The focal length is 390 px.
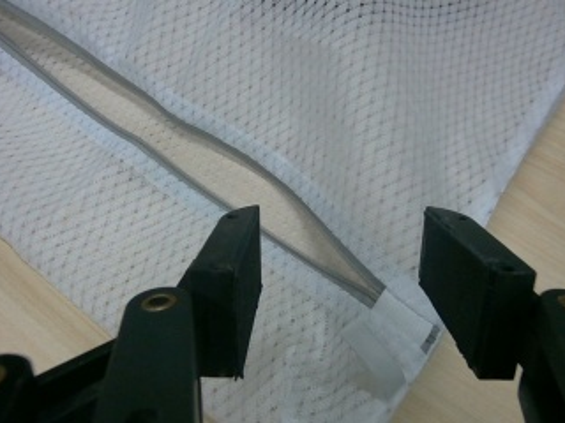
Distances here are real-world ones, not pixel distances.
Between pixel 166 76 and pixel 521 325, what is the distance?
22.9cm

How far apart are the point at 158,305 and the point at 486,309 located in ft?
0.200

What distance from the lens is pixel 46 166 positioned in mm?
217

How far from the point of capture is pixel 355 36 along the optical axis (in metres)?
0.230

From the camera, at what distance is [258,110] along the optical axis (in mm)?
229

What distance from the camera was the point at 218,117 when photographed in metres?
0.228

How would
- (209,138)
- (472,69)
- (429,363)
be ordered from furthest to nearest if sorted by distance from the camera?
(472,69) → (209,138) → (429,363)

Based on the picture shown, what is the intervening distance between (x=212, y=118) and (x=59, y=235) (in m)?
0.101

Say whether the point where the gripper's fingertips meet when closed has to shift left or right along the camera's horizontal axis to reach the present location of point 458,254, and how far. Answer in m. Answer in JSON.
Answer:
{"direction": "right", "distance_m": 0.022}

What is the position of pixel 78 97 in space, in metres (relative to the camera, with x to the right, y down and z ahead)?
(-0.122, -0.068, 0.237)

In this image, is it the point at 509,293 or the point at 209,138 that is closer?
the point at 509,293

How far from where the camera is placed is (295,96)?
22.8cm

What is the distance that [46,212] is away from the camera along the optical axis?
20.6 cm

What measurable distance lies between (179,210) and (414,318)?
0.426 feet

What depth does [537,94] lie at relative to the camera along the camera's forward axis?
0.245 meters

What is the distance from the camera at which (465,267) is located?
0.078 meters

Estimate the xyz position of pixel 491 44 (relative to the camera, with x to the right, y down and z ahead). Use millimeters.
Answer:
(148, -118, 260)

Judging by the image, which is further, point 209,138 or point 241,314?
point 209,138

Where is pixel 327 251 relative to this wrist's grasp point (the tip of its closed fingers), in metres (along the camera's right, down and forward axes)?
(0.007, 0.014, 0.084)

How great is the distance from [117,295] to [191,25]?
0.167m

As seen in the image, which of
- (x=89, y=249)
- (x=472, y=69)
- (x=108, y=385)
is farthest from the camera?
(x=472, y=69)

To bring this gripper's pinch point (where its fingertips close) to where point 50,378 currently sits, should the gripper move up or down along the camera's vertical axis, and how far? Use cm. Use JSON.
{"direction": "down", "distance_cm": 2.1}

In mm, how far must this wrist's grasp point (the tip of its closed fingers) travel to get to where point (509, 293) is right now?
51

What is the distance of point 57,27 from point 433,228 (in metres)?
0.270

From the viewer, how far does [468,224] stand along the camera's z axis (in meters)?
0.088

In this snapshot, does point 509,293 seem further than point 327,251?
No

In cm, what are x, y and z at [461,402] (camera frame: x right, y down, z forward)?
(8.0, 8.6, 16.6)
